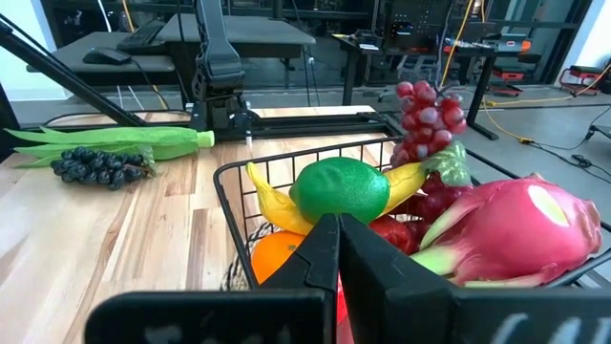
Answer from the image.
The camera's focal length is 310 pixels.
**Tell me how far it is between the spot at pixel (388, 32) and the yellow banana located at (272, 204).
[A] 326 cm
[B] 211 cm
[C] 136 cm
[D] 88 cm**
B

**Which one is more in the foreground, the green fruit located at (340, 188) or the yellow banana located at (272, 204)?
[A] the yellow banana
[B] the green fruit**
B

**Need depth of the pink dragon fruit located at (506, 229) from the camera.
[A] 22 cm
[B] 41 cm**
A

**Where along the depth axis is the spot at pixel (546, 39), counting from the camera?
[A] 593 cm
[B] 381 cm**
B

